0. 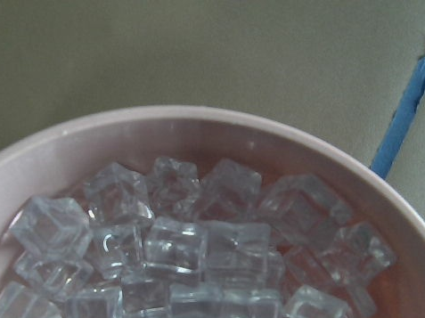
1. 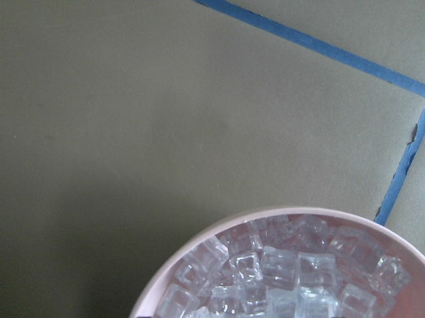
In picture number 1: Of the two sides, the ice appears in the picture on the right.
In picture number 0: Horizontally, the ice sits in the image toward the left.
